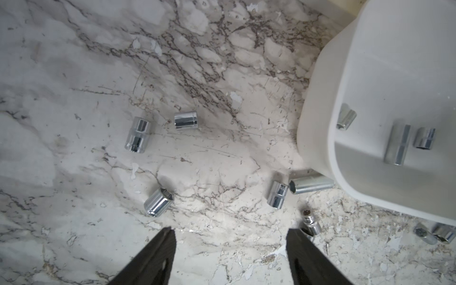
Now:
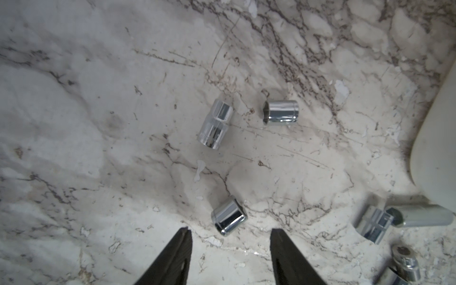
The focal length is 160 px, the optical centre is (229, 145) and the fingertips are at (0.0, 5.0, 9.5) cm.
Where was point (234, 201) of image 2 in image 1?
[161, 191]
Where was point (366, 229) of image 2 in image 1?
[272, 199]
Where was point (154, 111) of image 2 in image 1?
[92, 130]
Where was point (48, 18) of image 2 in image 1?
[2, 73]
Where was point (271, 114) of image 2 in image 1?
[176, 123]
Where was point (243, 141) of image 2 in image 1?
[166, 145]
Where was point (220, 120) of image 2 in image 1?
[140, 132]
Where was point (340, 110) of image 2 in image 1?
[238, 113]
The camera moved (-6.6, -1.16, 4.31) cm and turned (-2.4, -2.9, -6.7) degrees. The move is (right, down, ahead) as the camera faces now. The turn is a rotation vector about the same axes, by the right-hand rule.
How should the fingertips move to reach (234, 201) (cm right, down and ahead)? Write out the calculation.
Match in image 1: (161, 191)
Lens distortion: small
Without the rotation = (161, 191) rotated by (2.4, 2.9, 6.7) degrees = (167, 175)
Shift in x = 167 − 234 = -67 px
Pixels from centre = 167 − 229 = -62 px
Depth = (focal length × move right − pixels from centre × move ahead) / shift = (160 × (-6.6) − (-62) × 4.31) / (-67) = (-1056 − (-267.22)) / (-67) = -788.78 / (-67) = 11.8 cm
Right of the camera ≈ 0.3 cm
Down from the camera ≈ 3.9 cm
From the fingertips = (right, down, depth) − fingertips = (0.3, 3.9, 11.8) − (0.0, 5.0, 9.5) = (0.3, -1.1, 2.3) cm
Would the fingertips close on that exact spot? no
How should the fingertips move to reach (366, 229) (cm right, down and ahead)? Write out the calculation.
Match in image 1: (272, 199)
Lens distortion: small
Without the rotation = (272, 199) rotated by (2.4, 2.9, 6.7) degrees = (274, 197)
Shift in x = 274 − 366 = -92 px
Pixels from centre = 274 − 229 = 45 px
Depth = (focal length × move right − pixels from centre × move ahead) / shift = (160 × (-6.6) − 45 × 4.31) / (-92) = (-1056 − 193.95) / (-92) = -1249.95 / (-92) = 13.6 cm
Right of the camera ≈ 11.6 cm
Down from the camera ≈ 6.7 cm
From the fingertips = (right, down, depth) − fingertips = (11.6, 6.7, 13.6) − (0.0, 5.0, 9.5) = (11.6, 1.7, 4.1) cm
Would the fingertips close on that exact spot? no
